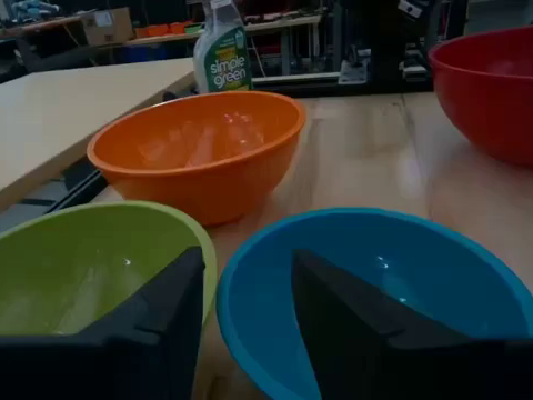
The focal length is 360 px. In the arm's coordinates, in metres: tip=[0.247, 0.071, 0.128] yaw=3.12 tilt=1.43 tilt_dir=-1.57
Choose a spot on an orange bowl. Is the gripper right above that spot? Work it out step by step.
Orange bowl: at (193, 155)
Spot straight below the gripper: below the picture
Gap right in the picture ≈ -0.059 m
Gap up in the picture ≈ 0.340 m
Picture right, in the arm's axes = (cos(yaw), sin(yaw)) = (cos(3.12), sin(3.12)) = (-1.000, 0.022)
Picture up, in the arm's axes = (-sin(yaw), cos(yaw)) = (-0.022, -1.000)
Move = gap right × picture right + gap up × picture up = -0.059 × (-1.000, 0.022) + 0.340 × (-0.022, -1.000) = (0.052, -0.341) m
New position = tip + move = (0.247, 0.071) + (0.052, -0.341) = (0.299, -0.270) m
Length of the move = √(0.052² + (-0.341)²) = 0.345 m
Lined up (within 0.02 m)? 0.345 ≥ 0.02, so no
